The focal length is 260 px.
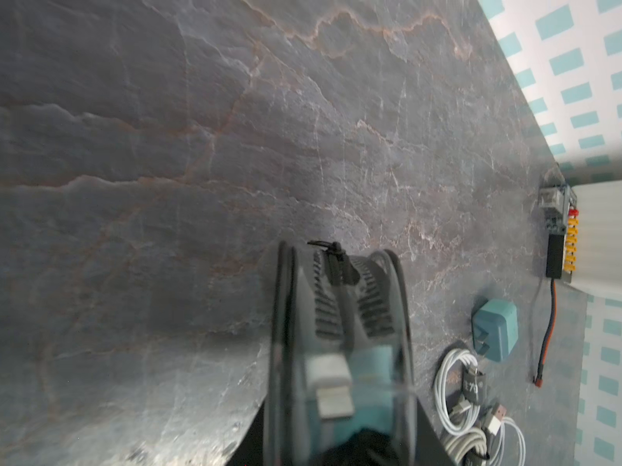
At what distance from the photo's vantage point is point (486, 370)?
0.877 ft

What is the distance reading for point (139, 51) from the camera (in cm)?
10.3

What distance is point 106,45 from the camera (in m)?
0.10

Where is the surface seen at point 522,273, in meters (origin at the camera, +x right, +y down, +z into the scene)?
(0.282, 0.050, 0.321)

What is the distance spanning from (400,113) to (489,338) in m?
0.21

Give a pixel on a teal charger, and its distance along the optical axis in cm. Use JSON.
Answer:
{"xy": [372, 386], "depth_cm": 5.3}

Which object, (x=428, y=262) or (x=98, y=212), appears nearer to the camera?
(x=98, y=212)

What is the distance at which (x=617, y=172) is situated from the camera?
41.8cm

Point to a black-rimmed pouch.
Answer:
(339,322)

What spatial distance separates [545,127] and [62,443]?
0.60 metres

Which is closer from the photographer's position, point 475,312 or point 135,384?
point 135,384

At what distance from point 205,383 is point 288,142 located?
0.11 m

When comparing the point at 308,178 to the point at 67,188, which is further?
the point at 308,178

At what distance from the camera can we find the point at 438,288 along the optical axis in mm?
214

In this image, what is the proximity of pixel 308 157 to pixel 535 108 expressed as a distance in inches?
17.42

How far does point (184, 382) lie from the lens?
115 millimetres

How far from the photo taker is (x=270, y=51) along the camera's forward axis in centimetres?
12.9

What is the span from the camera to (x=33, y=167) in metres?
0.09

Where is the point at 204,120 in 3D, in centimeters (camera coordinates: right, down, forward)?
(-4.4, -4.5, 11.5)
